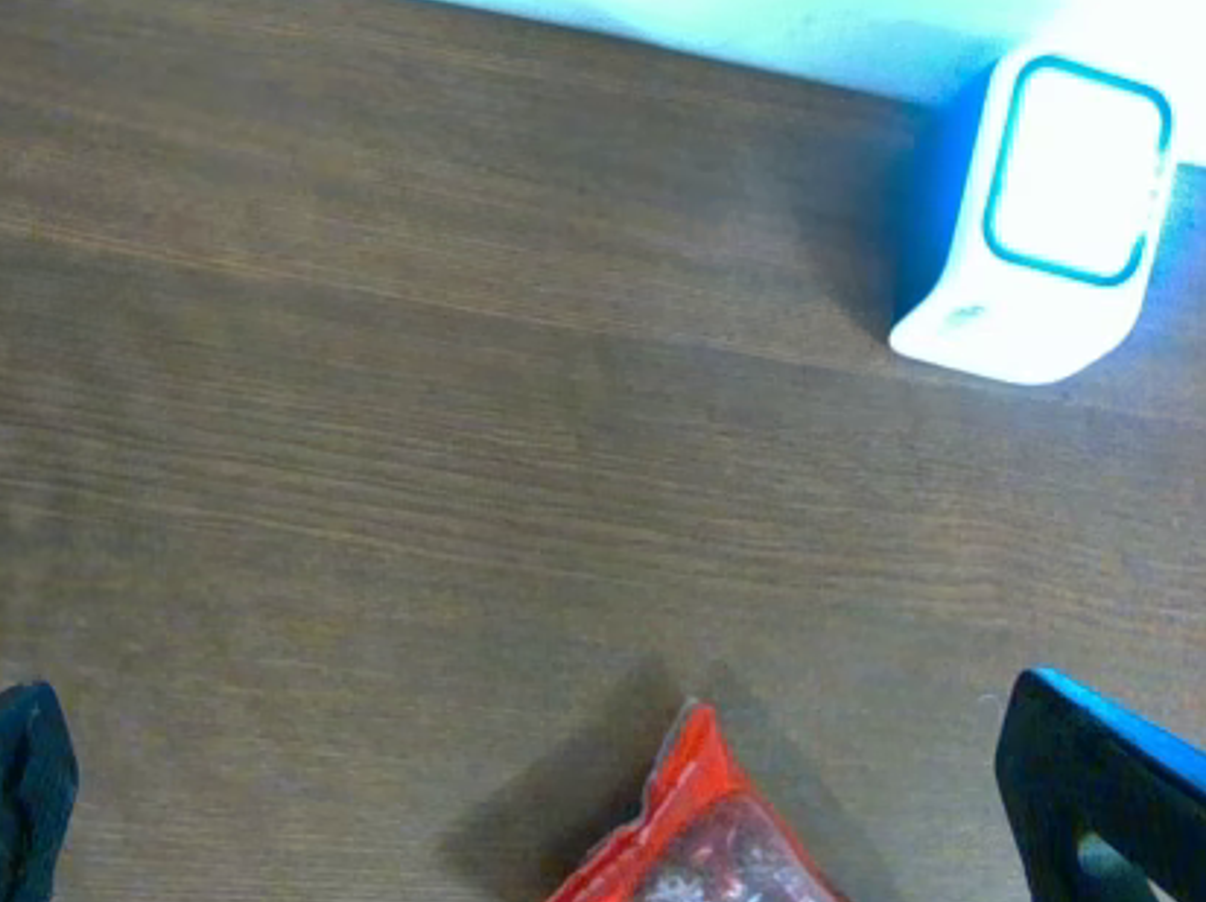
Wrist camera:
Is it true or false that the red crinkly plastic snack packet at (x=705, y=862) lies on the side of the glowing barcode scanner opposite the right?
true

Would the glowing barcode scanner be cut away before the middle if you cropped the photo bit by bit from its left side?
no

